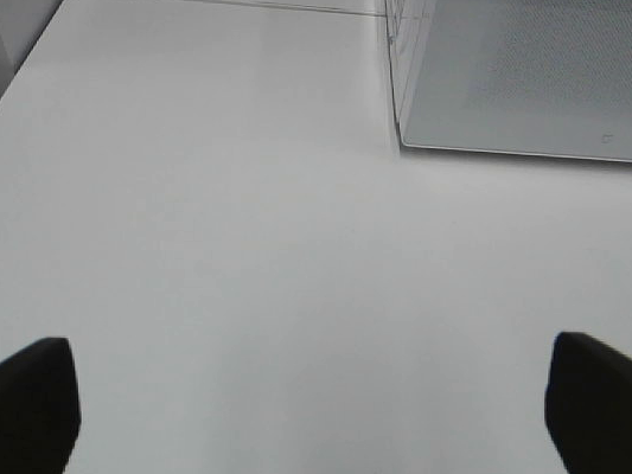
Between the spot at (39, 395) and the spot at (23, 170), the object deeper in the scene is the spot at (23, 170).
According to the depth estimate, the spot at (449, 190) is 19.7 inches from the camera.
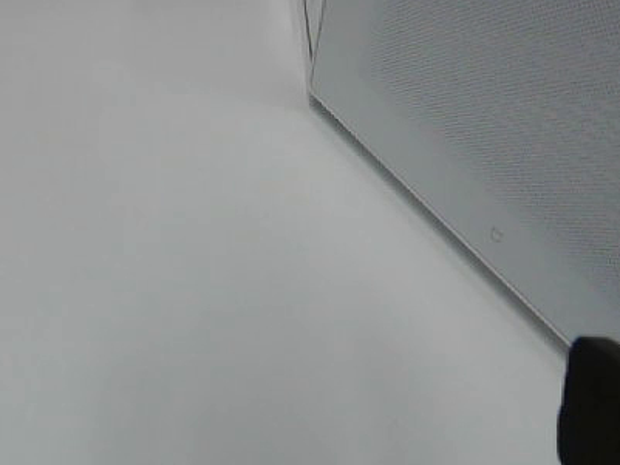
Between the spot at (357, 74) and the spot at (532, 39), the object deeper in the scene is the spot at (357, 74).
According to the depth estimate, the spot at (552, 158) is 15.2 inches from the camera.
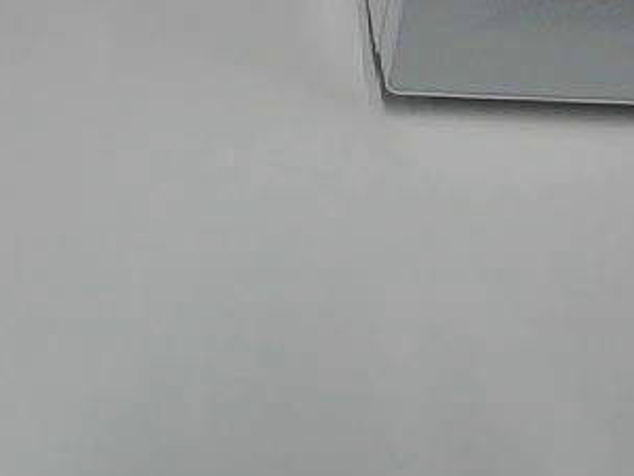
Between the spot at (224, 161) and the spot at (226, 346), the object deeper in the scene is the spot at (224, 161).
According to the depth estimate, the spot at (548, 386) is 16.9 inches from the camera.
